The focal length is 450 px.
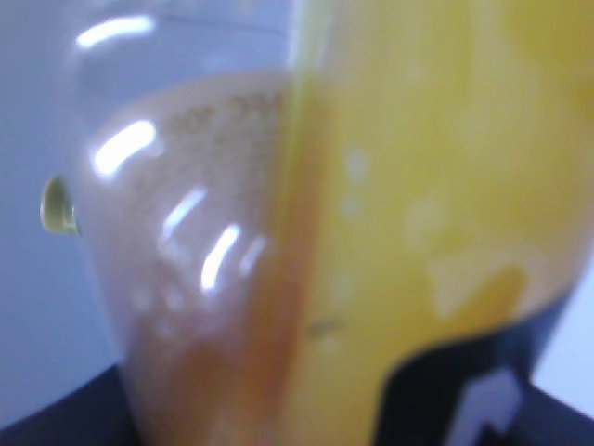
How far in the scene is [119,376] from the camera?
0.081 metres

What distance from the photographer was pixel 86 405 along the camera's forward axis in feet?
0.232

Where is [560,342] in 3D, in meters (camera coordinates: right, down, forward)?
(0.113, 0.057, 0.200)

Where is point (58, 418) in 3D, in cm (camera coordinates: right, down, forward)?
(-3.5, 3.0, 6.6)

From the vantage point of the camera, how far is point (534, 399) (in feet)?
0.246

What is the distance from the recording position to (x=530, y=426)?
0.216ft

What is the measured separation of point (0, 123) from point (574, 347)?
283 millimetres

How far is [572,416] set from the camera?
0.069 m

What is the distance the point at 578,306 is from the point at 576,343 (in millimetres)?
15

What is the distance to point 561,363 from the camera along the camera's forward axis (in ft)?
0.651

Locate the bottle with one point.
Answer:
(390,232)

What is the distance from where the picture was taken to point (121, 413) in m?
0.068

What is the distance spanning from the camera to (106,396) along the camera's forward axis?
73 millimetres
